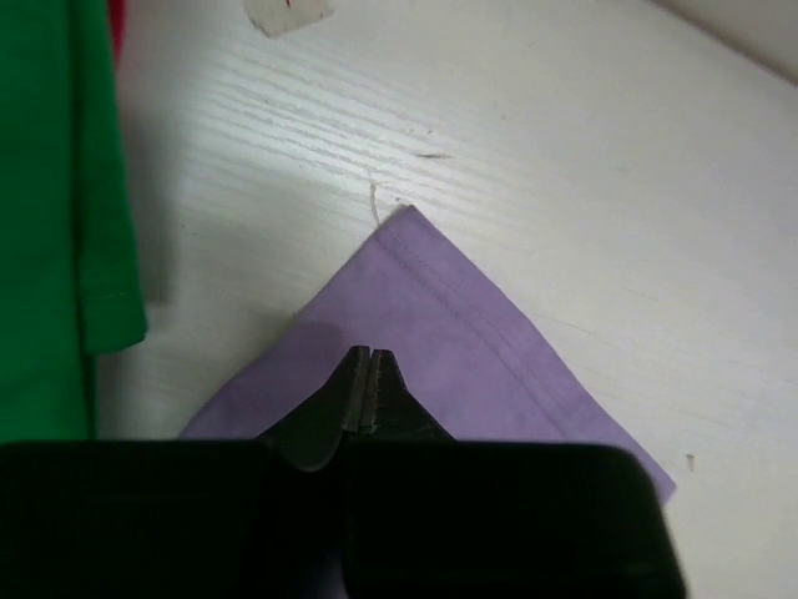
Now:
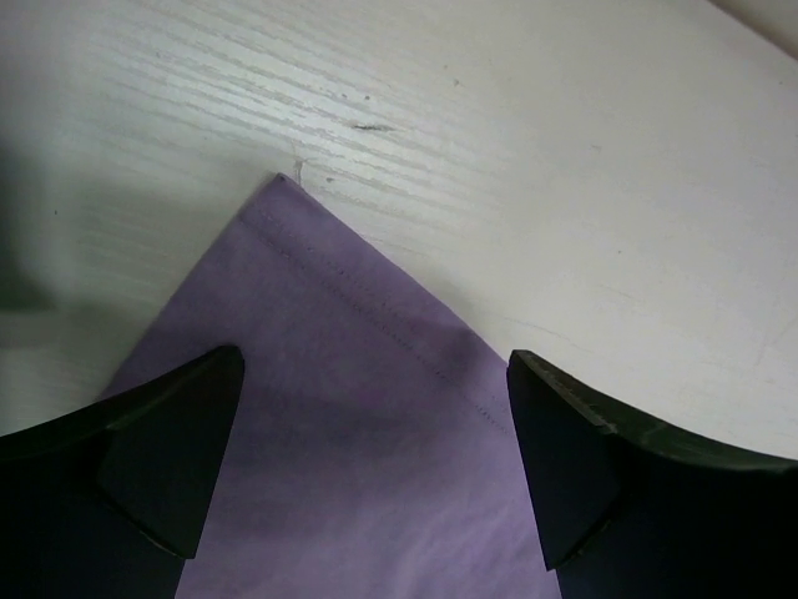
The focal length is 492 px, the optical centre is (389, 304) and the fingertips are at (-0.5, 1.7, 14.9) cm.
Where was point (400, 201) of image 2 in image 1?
[456, 217]
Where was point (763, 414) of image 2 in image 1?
[782, 411]
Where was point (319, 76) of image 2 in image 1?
[392, 115]
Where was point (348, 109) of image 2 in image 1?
[414, 141]
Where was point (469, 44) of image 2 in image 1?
[514, 86]
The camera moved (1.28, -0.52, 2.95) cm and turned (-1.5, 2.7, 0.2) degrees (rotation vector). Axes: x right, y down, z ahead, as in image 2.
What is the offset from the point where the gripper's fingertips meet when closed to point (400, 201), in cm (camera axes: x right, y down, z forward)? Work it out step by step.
In image 1: (456, 217)
Lens distortion: small
With the camera's turn undone = (456, 217) rotated by (1.5, -2.7, -0.2) degrees = (432, 204)
Shift in x = 432 - 400 = 32 px
Pixels from centre = 432 - 389 = 43 px
Depth = (focal length * move right - pixels from centre * move ahead) / shift = (492 * 1.28 - 43 * 2.95) / 32 = (629.76 - 126.85) / 32 = 502.91 / 32 = 15.7 cm
Right of the camera = (x - centre x) * depth / focal length = (400 - 389) * 15.7 / 492 = 0.4 cm
Down from the camera = (y - centre y) * depth / focal length = (201 - 304) * 15.7 / 492 = -3.3 cm
Offset = (right, down, depth) - fingertips = (0.4, -3.3, 15.7) - (-0.5, 1.7, 14.9) = (0.9, -5.0, 0.8) cm
Between the fingers? no
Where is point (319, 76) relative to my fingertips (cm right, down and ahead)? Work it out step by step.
In image 1: (392, 115)
Lens distortion: small
With the camera's turn undone = (392, 115) rotated by (1.5, -2.7, -0.2) degrees = (368, 100)
Shift in x = 368 - 319 = 49 px
Pixels from centre = 368 - 389 = -21 px
Depth = (focal length * move right - pixels from centre * move ahead) / shift = (492 * 1.28 - (-21) * 2.95) / 49 = (629.76 - (-61.95)) / 49 = 691.71 / 49 = 14.1 cm
Right of the camera = (x - centre x) * depth / focal length = (319 - 389) * 14.1 / 492 = -2.0 cm
Down from the camera = (y - centre y) * depth / focal length = (76 - 304) * 14.1 / 492 = -6.5 cm
Offset = (right, down, depth) - fingertips = (-2.0, -6.5, 14.1) - (-0.5, 1.7, 14.9) = (-1.5, -8.2, -0.8) cm
Between the fingers? no
